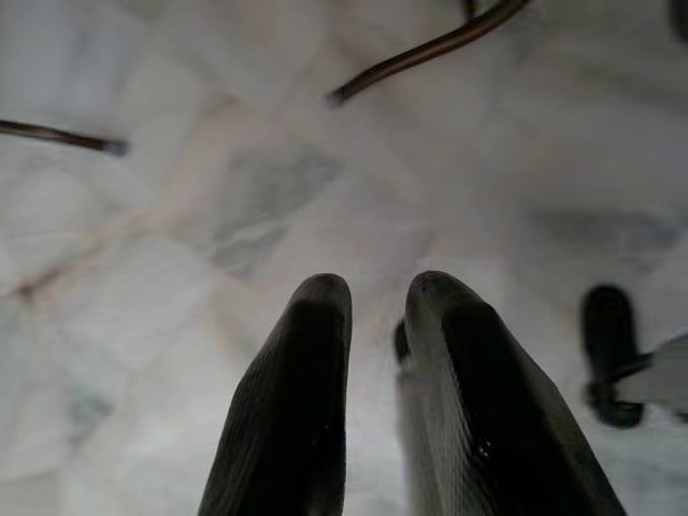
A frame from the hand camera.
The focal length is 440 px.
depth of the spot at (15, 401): 79 centimetres
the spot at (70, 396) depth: 77 centimetres
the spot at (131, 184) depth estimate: 78 centimetres
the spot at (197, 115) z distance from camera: 78 centimetres
